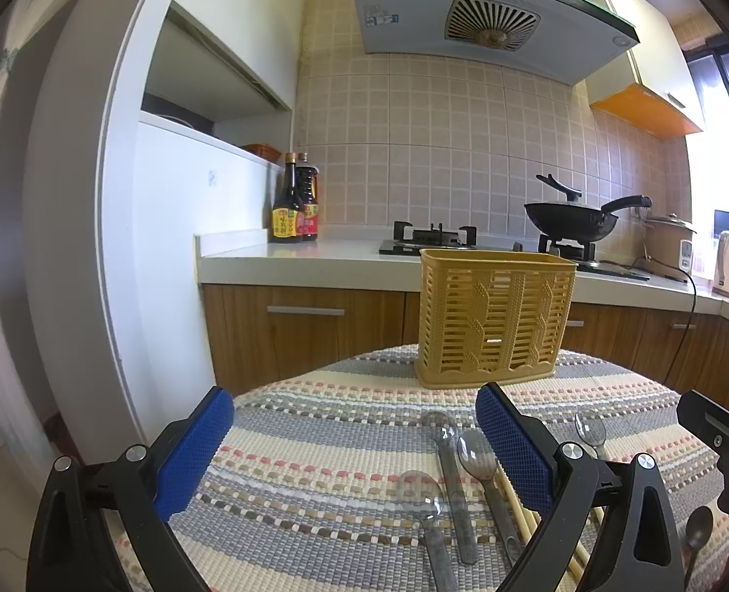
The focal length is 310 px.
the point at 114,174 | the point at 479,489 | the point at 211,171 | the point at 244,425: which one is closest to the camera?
the point at 479,489

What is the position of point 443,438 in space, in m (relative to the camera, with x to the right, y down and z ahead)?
(0.071, 0.127, 0.245)

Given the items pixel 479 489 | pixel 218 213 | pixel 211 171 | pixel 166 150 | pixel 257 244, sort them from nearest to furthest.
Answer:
pixel 479 489 → pixel 166 150 → pixel 211 171 → pixel 218 213 → pixel 257 244

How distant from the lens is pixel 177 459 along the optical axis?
0.064 meters

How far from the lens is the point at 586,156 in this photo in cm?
93.0

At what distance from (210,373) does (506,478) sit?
0.606m

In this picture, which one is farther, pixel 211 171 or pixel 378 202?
pixel 378 202

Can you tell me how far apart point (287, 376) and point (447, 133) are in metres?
0.972

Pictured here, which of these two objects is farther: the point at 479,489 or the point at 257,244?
the point at 257,244

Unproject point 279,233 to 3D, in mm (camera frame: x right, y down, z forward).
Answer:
(-244, -183, 845)

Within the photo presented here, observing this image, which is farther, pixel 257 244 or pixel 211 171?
pixel 257 244

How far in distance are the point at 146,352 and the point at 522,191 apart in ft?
4.048

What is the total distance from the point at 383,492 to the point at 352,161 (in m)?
1.056

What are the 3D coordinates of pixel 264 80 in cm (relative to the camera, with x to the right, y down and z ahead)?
(-29.4, -64.9, 70.9)

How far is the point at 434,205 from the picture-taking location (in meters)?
1.048

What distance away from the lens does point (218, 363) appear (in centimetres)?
59.9

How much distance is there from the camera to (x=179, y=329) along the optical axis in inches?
19.07

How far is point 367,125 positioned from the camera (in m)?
0.995

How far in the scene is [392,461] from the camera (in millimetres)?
221

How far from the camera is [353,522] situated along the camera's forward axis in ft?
0.531

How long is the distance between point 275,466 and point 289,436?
4.0 centimetres

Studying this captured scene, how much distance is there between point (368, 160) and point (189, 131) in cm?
69.8

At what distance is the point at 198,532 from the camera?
0.439 ft
